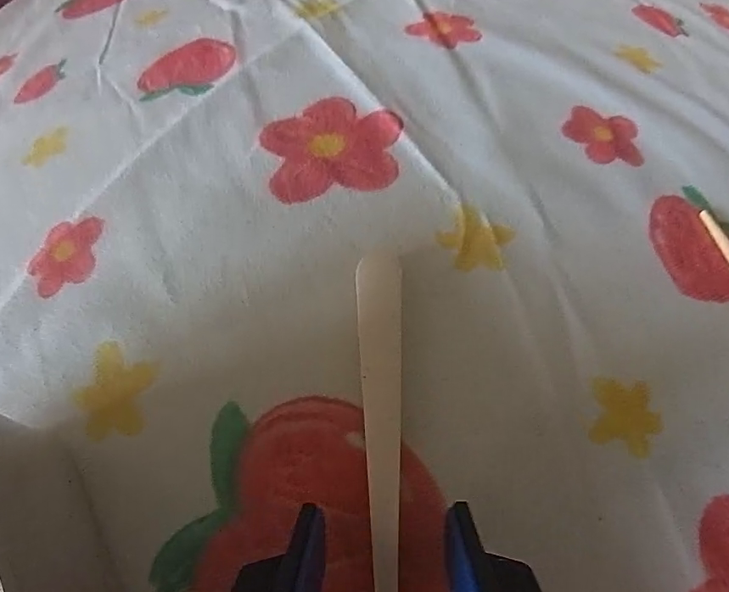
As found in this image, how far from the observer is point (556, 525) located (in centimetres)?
12.3

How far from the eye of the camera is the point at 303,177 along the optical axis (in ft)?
0.608

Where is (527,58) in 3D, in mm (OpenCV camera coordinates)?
(73, -114, 219)

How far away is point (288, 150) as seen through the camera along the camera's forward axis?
7.60 inches

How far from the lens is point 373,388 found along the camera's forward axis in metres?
0.140

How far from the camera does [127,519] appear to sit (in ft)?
0.427

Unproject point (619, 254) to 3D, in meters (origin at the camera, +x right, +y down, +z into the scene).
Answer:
(0.087, -0.017, 0.164)

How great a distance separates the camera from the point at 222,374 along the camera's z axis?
5.91 inches

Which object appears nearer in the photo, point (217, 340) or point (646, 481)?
point (646, 481)

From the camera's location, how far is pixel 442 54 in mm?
220

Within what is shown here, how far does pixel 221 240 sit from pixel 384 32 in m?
0.136

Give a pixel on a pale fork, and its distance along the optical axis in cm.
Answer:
(387, 533), 12.2 cm

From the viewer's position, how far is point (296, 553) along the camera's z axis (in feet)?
0.302

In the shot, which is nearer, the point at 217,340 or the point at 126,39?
the point at 217,340

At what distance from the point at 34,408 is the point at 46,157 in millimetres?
127

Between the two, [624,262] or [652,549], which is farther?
[624,262]

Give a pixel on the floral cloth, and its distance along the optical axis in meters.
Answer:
(184, 169), 0.193 meters

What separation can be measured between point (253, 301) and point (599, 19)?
0.794 feet

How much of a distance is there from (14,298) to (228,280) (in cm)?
9.2
